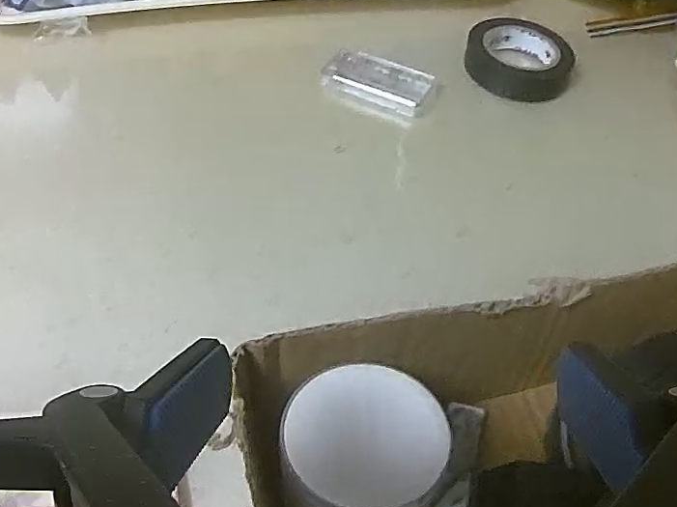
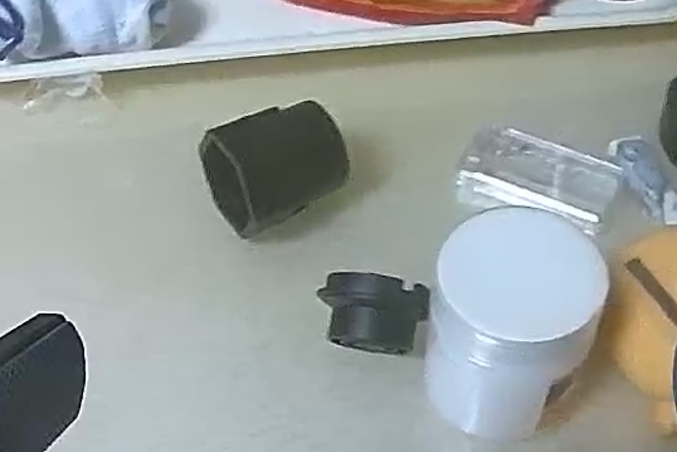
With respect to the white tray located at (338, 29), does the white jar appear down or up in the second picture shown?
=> down
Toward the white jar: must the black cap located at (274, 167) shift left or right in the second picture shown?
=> right
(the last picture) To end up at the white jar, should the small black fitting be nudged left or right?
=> right
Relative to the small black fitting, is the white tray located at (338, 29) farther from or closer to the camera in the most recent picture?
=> farther
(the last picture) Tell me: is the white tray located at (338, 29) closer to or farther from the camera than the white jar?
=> farther
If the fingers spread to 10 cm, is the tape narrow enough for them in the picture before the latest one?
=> yes
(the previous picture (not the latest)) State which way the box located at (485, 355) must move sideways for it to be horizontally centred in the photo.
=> left
